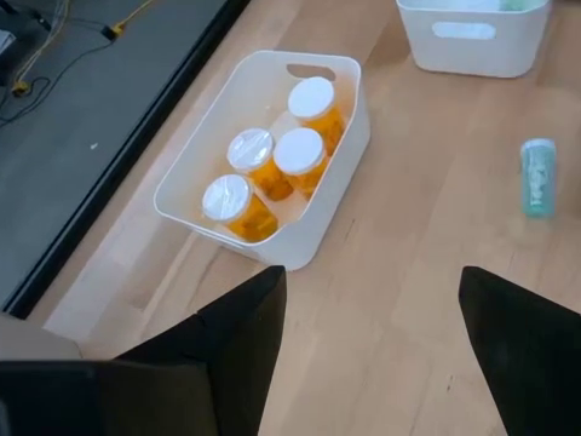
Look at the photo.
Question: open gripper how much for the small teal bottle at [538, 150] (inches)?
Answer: 1.0 inches

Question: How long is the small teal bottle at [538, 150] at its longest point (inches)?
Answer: 2.7 inches

